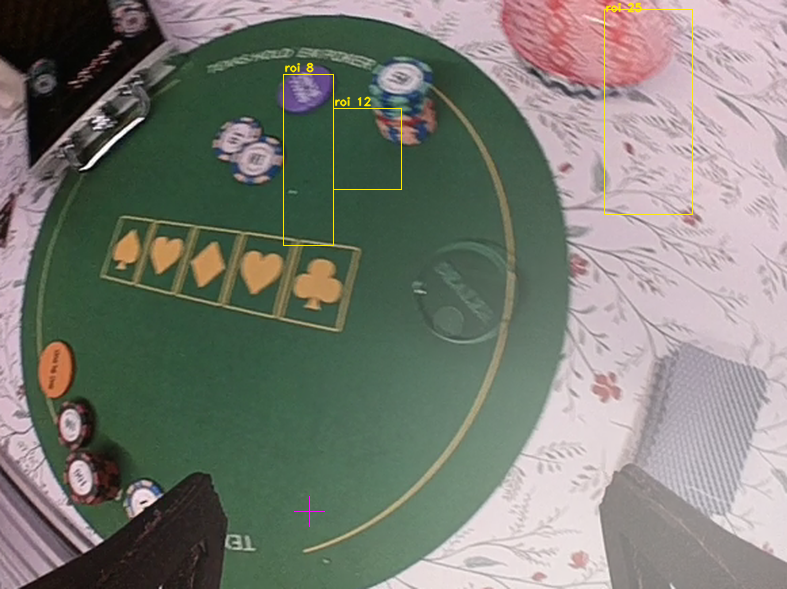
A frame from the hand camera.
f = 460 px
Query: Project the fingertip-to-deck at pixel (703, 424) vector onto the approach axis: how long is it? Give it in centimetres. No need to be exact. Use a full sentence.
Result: The deck at pixel (703, 424) lies ahead of the gripper tips, along the gripper axis, by 8 centimeters.
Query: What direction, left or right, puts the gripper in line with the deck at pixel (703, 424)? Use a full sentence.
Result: The lateral correction needed for the deck at pixel (703, 424) is to the right.
